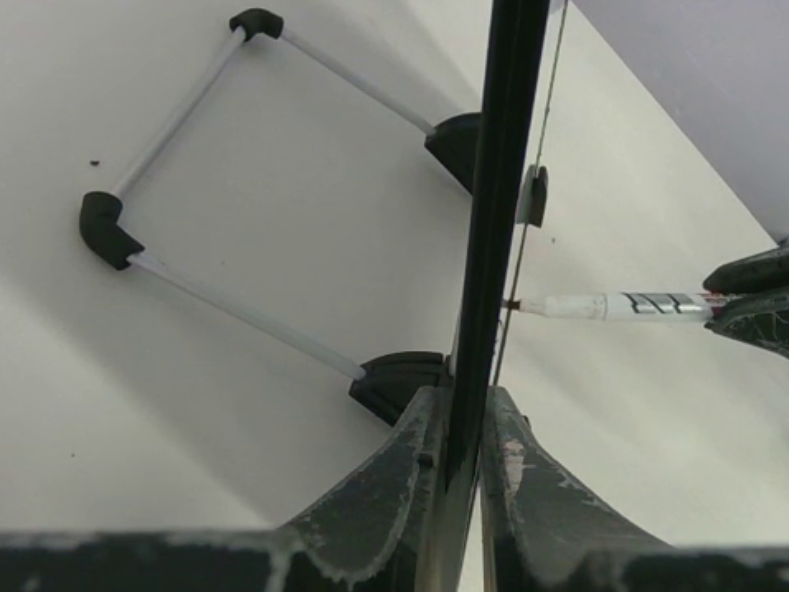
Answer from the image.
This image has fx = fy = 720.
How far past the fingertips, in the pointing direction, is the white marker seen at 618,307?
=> about 7 cm
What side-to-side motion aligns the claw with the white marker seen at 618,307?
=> right: 5 cm
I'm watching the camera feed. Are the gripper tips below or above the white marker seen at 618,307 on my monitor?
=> below
